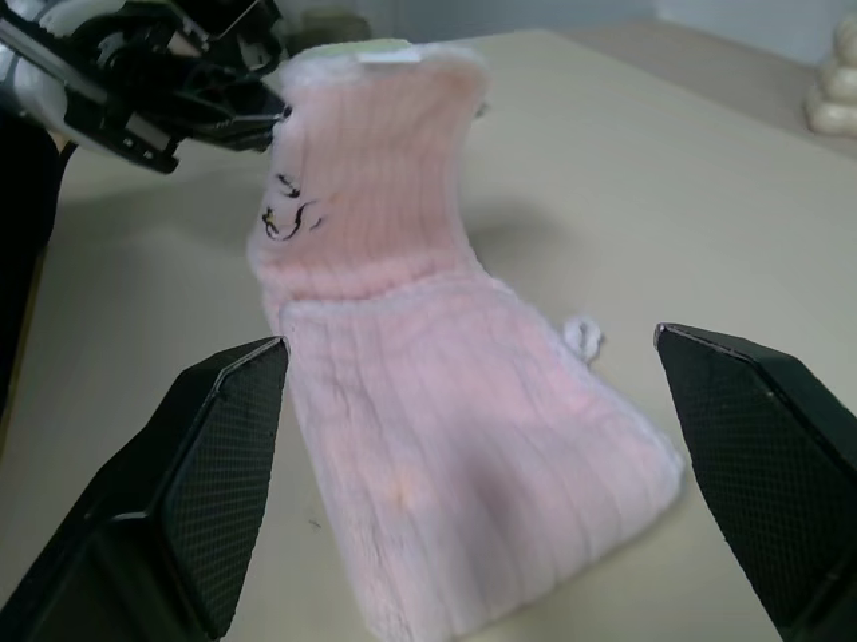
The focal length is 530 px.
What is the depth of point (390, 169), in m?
0.25
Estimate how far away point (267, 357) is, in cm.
8.9
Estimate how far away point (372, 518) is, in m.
0.20
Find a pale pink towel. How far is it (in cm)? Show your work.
Location: (484, 468)
Edge pixels: (287, 67), (548, 590)
Span in the image = sqrt((548 - 287)^2 + (590 - 67)^2) = 585 px
True span ≈ 21.1 cm
Distance = focal length * true span / span in the image = 530 * 21.1 / 585 = 19.1 cm
